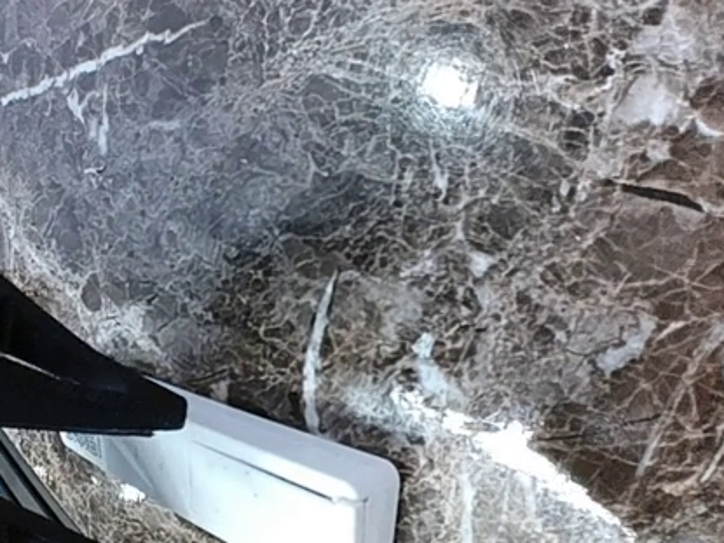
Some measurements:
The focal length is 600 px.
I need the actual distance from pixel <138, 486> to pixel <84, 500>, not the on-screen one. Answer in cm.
Around 9.6 centimeters.
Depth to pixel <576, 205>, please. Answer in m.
Approximately 0.121 meters.
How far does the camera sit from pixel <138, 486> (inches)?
Pixel <138, 486> sits about 7.2 inches away.
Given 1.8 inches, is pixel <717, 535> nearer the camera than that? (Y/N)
N
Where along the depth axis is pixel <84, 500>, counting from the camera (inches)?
It's roughly 9.9 inches from the lens.
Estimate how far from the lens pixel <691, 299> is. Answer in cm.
Pixel <691, 299> sits about 10.8 centimeters away.
